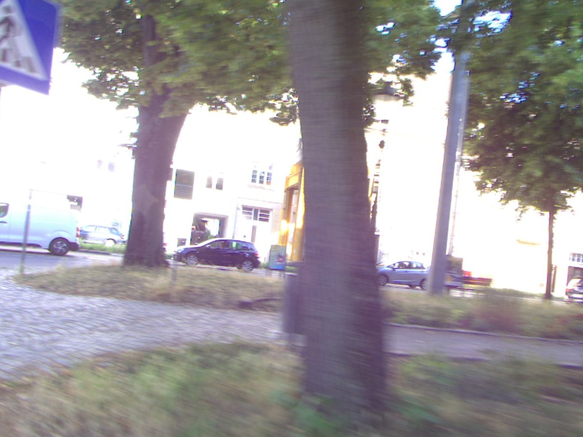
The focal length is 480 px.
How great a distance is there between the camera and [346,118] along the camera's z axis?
119 inches

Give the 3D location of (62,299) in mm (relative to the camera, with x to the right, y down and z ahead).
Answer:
(-3570, 1231, 7822)

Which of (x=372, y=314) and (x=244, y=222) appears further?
(x=244, y=222)

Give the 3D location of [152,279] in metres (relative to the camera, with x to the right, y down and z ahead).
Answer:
(-2.71, 1.15, 9.71)

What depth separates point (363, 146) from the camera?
306 cm

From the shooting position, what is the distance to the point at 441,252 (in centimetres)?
1234

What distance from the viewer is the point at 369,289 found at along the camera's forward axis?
9.58 feet

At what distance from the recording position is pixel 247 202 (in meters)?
38.9

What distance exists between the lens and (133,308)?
7496mm

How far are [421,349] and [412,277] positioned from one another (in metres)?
20.6

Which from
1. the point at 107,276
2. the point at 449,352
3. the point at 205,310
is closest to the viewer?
the point at 449,352

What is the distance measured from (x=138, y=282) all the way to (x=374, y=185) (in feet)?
23.7

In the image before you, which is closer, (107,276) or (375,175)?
(375,175)

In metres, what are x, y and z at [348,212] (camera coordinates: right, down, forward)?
(0.36, -0.03, 2.97)

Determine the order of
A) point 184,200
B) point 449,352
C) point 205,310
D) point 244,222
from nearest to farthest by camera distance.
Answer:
point 449,352 < point 205,310 < point 184,200 < point 244,222

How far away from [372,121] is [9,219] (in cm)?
1930

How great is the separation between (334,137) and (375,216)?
0.54 m

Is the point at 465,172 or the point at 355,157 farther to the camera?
the point at 465,172

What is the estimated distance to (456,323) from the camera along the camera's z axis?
8.51 meters

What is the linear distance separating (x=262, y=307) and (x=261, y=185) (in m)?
31.5

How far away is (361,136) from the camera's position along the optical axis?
304cm

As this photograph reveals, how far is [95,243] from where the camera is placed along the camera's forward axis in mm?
32442

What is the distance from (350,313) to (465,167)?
47.3ft
